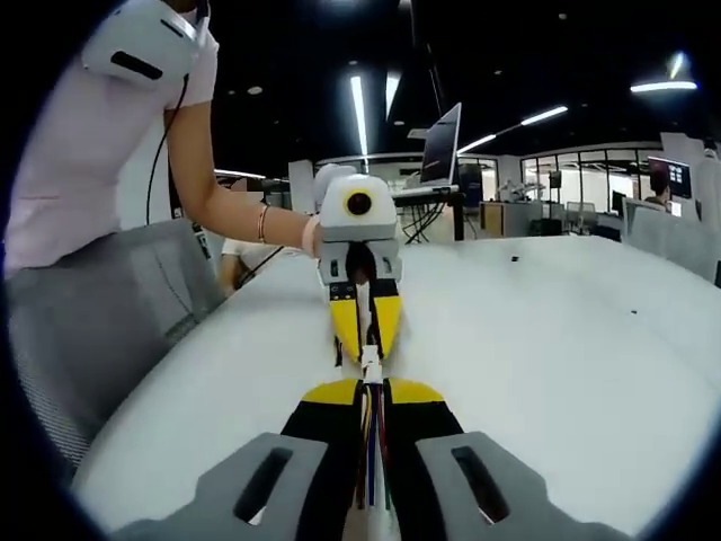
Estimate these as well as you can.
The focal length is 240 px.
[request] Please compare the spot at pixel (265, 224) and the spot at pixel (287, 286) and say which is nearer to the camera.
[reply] The spot at pixel (265, 224)
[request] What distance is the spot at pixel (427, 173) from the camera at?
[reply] Approximately 30.3 inches
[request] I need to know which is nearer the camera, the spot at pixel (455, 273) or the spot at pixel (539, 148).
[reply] The spot at pixel (455, 273)
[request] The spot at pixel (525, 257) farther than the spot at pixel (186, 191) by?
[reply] Approximately 6.0 inches
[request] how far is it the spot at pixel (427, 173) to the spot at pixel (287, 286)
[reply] Approximately 25.1 inches
